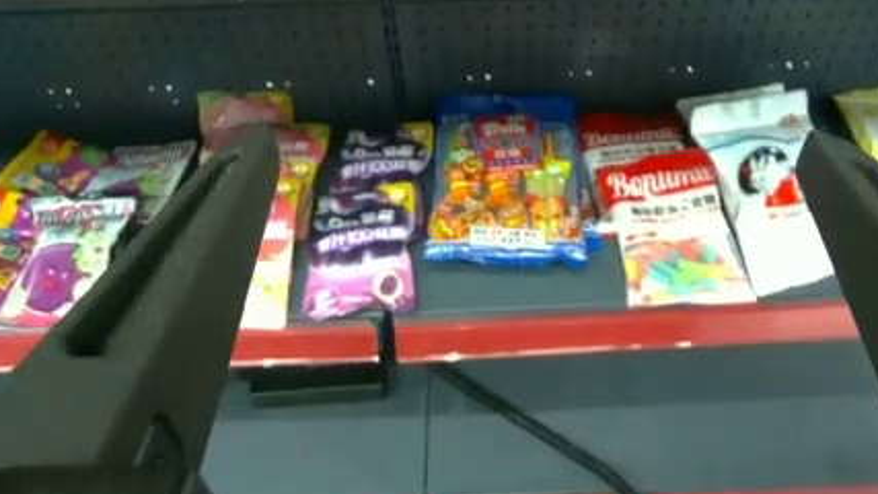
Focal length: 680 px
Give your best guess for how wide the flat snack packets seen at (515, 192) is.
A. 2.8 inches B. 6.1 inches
B
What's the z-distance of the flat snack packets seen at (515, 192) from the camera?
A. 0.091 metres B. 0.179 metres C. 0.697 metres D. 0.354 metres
C
